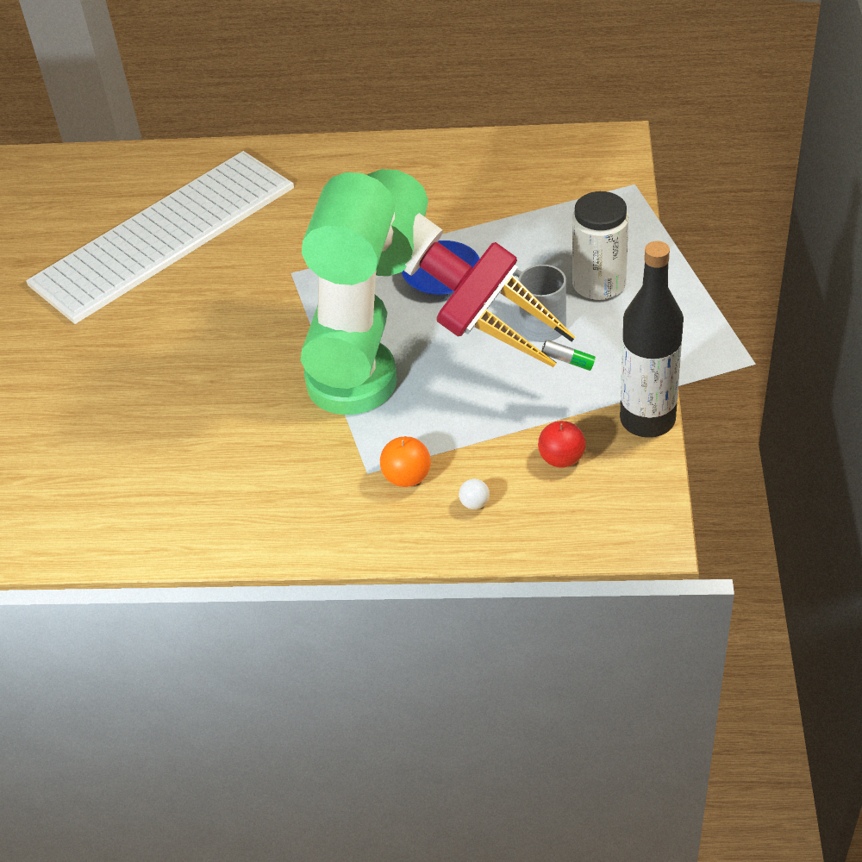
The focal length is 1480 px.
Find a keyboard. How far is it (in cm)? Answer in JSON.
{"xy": [158, 236], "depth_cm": 233.2}
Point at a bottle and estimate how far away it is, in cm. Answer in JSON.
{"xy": [651, 351], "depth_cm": 187.8}
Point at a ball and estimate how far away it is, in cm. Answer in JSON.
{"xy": [474, 494], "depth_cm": 190.7}
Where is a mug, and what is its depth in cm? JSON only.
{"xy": [547, 295], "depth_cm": 207.1}
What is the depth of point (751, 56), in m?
4.016
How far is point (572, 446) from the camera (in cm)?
193.4
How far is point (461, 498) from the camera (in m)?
1.917
